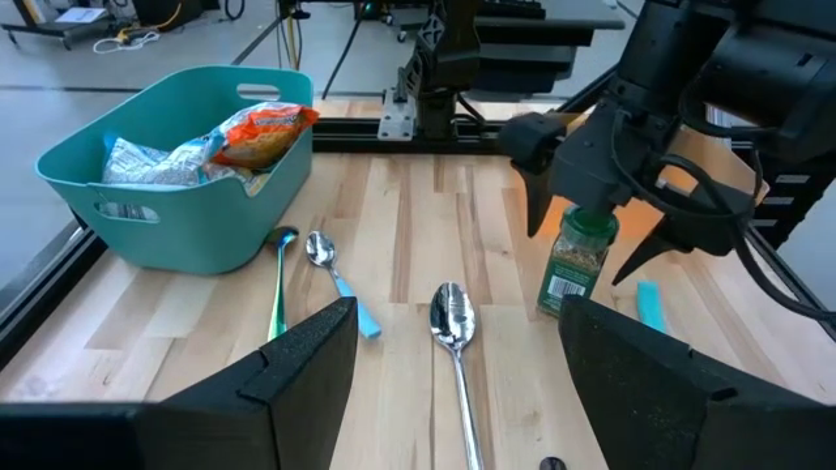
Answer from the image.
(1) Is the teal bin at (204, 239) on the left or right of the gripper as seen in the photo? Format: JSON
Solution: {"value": "left"}
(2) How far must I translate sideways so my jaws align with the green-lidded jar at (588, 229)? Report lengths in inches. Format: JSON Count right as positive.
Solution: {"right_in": 4.7}
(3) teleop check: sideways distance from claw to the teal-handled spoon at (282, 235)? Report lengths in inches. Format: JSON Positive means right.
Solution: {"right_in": -6.4}
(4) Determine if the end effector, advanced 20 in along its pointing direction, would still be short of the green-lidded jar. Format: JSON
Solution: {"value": false}
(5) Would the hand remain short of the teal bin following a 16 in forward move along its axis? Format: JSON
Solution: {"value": false}
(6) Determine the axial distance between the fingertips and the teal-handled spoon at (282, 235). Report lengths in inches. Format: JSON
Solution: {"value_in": 13.3}
